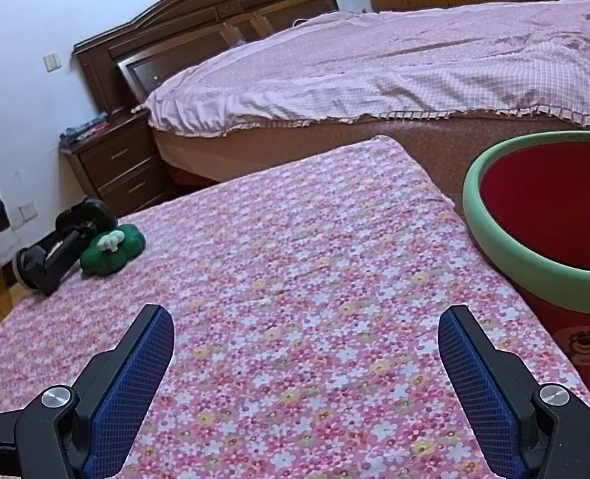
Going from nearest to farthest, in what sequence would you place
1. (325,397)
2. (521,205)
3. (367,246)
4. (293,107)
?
(325,397), (367,246), (521,205), (293,107)

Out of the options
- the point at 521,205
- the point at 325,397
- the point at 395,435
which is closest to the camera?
the point at 395,435

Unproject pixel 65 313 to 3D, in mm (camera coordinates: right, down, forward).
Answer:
(-269, 92, 439)

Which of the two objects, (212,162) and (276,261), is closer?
(276,261)

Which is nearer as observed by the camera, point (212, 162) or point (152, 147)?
point (212, 162)

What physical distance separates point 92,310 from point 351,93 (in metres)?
0.94

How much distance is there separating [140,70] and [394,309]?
2231 mm

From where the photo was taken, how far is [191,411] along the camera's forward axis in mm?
273

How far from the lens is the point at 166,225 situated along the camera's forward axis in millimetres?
560

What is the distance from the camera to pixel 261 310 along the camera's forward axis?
35.1 centimetres

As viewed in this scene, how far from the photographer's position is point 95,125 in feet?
6.41

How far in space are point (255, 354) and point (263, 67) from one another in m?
1.89

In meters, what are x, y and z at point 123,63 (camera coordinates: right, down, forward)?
(-0.947, -0.936, 2.021)

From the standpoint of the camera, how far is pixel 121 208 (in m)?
1.96

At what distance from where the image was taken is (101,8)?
6.354 feet

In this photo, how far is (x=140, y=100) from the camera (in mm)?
2051

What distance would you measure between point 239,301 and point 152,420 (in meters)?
0.13

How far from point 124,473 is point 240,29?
268.5cm

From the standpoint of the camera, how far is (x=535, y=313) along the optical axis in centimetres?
28.3

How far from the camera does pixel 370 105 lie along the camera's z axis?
1048 mm

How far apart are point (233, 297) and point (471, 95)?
0.74 m

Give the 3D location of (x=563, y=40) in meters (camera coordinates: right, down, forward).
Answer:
(0.748, -0.535, 0.898)

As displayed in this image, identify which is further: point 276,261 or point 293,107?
point 293,107
